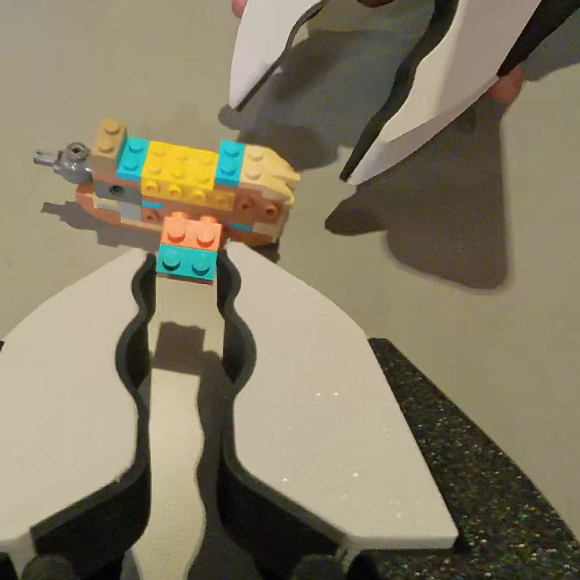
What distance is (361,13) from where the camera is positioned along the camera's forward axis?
28.9cm

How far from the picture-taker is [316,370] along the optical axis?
9.0 centimetres

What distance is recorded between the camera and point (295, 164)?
0.747ft

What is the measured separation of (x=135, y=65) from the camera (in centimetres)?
23.5

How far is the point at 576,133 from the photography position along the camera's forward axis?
0.27 m

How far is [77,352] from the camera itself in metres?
0.09

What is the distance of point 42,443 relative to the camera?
69mm
